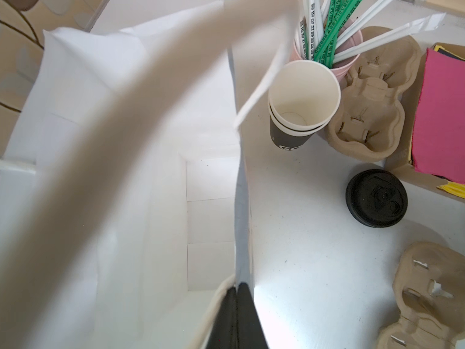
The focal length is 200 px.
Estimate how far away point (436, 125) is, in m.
0.309
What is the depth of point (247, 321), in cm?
7.2
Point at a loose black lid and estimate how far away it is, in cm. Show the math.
Location: (375, 197)
Endpoints: (376, 169), (376, 227)
Size in the image = 227 − 169 = 58 px
Physical size ≈ 8.7 cm
Distance from the camera = focal length × physical size ÷ size in the image = 200 × 8.7 ÷ 58 = 30.0 cm
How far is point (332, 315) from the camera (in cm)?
31.6
